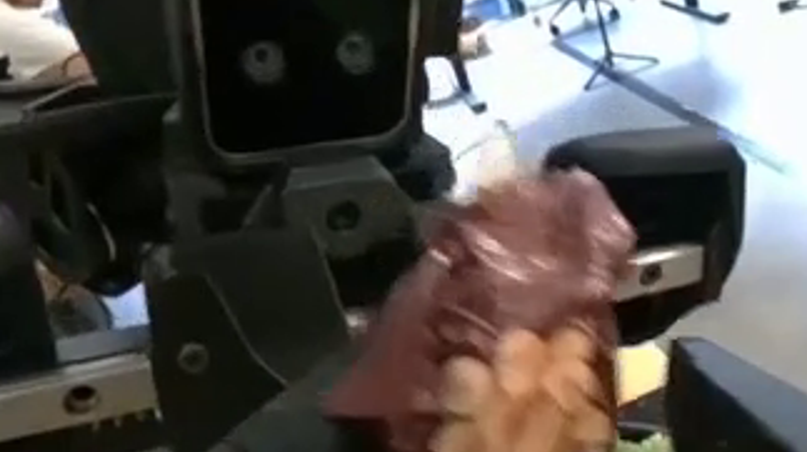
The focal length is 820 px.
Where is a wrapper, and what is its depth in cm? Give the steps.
Position in the image: (480, 383)
Opposite edges: (377, 424), (613, 439)
Size in the image = √((613 − 377)² + (439 − 424)²) = 236 px
Physical size ≈ 2.5 cm
Distance = focal length × physical size / size in the image = 820 × 2.5 / 236 = 8.7 cm
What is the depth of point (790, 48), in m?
3.692
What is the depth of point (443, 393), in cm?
8.0
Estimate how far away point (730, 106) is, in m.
3.366
